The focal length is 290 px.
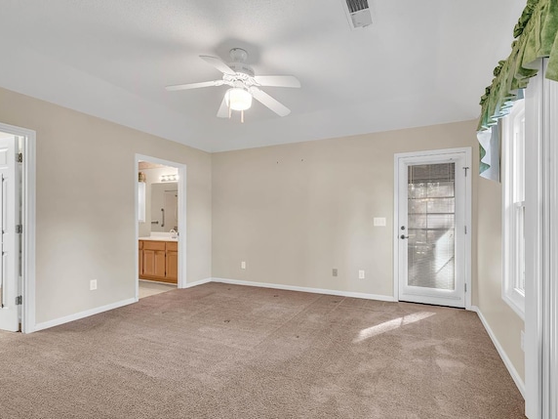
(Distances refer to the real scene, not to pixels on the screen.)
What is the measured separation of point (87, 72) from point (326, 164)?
3297 mm

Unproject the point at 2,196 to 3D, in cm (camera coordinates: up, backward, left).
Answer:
(14, -336, 306)

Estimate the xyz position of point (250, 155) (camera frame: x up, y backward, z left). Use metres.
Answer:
(1.00, -5.41, 0.52)

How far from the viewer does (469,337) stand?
2932mm

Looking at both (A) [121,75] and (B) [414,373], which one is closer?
(B) [414,373]

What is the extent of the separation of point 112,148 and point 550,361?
4747 mm

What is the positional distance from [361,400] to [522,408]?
1.04 metres

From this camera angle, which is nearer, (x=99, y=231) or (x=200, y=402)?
(x=200, y=402)

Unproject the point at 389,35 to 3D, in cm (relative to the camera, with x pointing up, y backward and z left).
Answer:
(147, -242, -94)

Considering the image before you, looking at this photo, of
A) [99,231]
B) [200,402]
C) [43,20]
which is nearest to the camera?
[200,402]

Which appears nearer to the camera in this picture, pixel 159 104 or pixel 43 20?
pixel 43 20

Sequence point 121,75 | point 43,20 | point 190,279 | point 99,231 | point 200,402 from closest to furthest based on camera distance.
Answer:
point 200,402 → point 43,20 → point 121,75 → point 99,231 → point 190,279

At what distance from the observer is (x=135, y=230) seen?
435 cm

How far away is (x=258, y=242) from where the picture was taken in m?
5.32

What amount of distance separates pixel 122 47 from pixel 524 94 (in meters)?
3.21

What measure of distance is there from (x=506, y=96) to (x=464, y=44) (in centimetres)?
92

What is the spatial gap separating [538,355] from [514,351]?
2.90ft

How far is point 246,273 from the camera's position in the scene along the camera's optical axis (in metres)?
5.41

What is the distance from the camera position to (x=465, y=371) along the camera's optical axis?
2.30 metres

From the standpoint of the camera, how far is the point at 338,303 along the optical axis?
4.20m

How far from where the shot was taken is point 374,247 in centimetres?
436

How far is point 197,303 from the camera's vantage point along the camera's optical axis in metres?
4.28

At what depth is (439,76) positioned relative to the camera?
10.0 feet
